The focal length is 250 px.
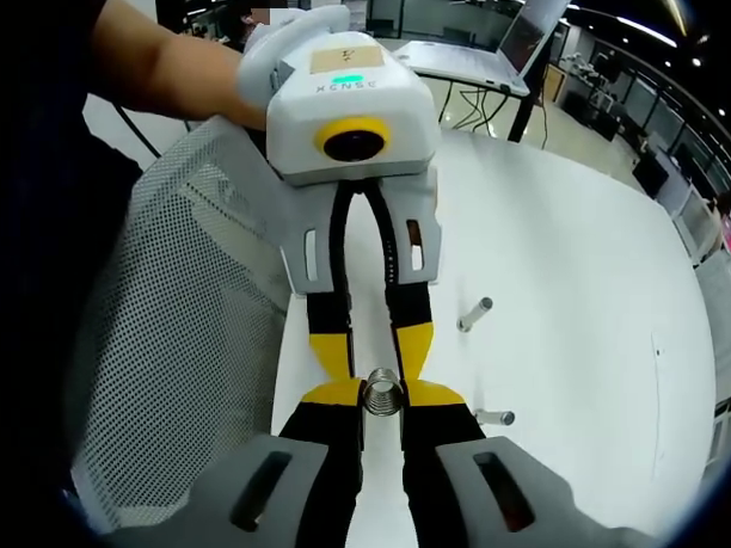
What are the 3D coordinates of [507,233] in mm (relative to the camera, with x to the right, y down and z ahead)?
(191, -55, 302)

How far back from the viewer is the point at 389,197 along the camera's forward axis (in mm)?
125

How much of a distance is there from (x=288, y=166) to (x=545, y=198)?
43.4 centimetres

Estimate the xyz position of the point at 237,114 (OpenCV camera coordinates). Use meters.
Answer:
(-0.123, -0.150, 0.181)

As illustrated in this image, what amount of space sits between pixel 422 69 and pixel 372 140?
368mm

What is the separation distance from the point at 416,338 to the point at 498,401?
0.150 meters

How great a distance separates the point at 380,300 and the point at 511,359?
0.501ft

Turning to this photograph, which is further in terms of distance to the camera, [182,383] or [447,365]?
[447,365]

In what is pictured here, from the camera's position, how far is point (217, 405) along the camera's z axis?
182mm

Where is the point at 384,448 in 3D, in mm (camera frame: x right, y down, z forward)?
(15, 152, 182)

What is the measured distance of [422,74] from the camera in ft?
1.002

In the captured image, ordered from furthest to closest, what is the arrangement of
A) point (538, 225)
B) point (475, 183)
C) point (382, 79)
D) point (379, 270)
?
1. point (475, 183)
2. point (538, 225)
3. point (379, 270)
4. point (382, 79)

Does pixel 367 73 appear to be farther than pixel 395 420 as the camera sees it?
No

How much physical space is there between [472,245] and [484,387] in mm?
168

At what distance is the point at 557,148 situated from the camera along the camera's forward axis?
192.8cm

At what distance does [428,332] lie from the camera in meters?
0.131

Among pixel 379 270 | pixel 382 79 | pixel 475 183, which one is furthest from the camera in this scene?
pixel 475 183

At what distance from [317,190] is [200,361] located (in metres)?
0.178

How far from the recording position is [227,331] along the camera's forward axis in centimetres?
21.4

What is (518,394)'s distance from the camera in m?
0.199

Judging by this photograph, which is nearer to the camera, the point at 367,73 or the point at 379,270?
the point at 367,73

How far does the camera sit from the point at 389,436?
18.8 cm

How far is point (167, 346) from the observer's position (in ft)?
0.490
